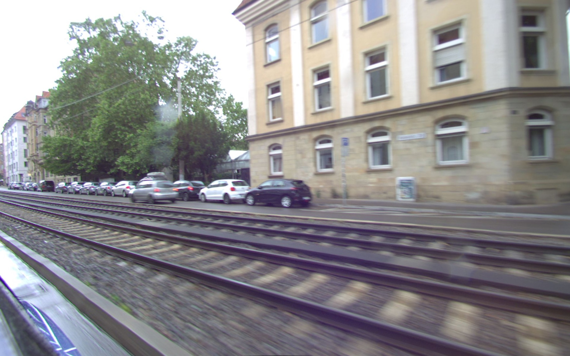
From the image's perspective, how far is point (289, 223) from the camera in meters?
10.1

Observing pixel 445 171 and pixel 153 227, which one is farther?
pixel 445 171

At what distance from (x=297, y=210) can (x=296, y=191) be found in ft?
3.55

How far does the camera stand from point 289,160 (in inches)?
797

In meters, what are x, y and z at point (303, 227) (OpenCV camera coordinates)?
(0.68, 1.48, 8.86)

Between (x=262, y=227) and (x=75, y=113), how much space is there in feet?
152

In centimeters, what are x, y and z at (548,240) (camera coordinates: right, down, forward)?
(573, 133, 634)

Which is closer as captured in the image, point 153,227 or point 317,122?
point 153,227

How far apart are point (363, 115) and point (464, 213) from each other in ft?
24.6

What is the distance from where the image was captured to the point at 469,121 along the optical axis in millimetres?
13346

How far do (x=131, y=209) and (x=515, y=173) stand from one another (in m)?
19.1

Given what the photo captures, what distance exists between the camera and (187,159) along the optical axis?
27.3 metres

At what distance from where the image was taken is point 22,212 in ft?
58.2

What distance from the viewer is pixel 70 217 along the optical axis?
1417 cm

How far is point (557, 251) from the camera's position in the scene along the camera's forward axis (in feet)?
17.8

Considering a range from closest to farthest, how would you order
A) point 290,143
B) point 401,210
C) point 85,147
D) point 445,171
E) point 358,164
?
point 401,210 → point 445,171 → point 358,164 → point 290,143 → point 85,147

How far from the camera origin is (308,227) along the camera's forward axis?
28.7 feet

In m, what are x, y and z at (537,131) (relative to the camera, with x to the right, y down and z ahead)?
(11.44, -1.96, 13.18)

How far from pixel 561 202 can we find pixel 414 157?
19.5 feet

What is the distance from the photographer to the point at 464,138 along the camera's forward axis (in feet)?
46.4

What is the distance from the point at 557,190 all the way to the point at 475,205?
10.1 ft

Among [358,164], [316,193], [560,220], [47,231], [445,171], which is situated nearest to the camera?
[560,220]

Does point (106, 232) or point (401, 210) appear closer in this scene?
point (106, 232)
